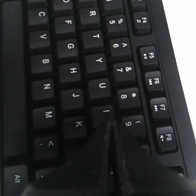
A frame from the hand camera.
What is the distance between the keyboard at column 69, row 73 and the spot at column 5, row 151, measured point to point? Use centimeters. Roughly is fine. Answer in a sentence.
The direct distance between the keyboard at column 69, row 73 and the spot at column 5, row 151 works out to 6 centimeters.
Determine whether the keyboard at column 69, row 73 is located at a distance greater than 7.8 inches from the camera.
no
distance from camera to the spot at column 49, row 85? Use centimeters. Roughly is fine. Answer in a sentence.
Measured from the camera, the spot at column 49, row 85 is 14 centimeters away.
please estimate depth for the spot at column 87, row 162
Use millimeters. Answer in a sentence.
From where the picture was taken, the spot at column 87, row 162 is about 73 millimeters away.
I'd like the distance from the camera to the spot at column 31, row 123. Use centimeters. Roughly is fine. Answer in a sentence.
Along the camera's viewing axis, the spot at column 31, row 123 is 14 centimeters out.
